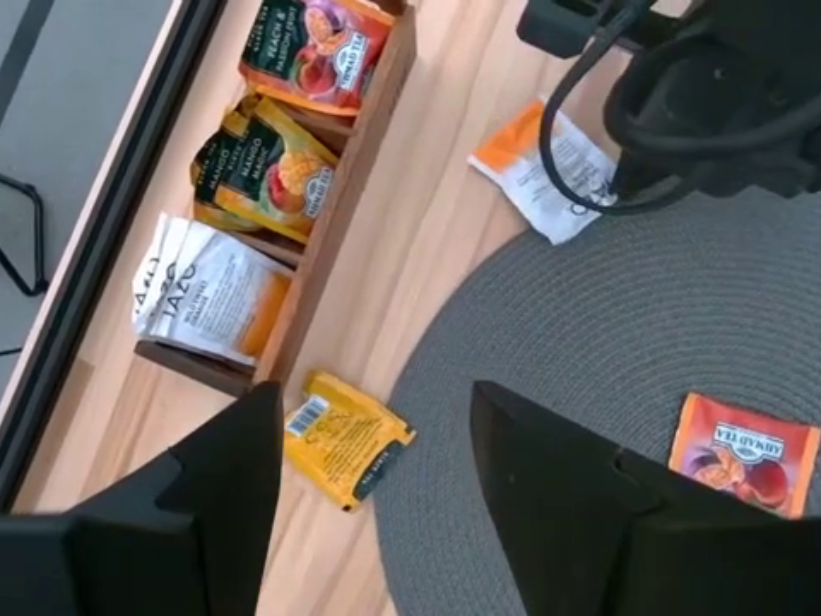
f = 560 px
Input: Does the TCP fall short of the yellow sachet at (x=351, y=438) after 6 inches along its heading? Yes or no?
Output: Yes
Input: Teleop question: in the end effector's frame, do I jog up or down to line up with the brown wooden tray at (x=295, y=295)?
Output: Down
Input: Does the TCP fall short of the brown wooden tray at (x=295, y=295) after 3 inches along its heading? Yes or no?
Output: Yes
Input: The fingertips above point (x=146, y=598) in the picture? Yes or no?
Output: Yes
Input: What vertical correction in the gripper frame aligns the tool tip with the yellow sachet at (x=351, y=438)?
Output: Down 5.0 inches
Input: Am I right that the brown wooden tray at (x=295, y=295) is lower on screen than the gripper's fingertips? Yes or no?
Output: No
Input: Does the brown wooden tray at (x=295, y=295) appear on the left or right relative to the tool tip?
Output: Left
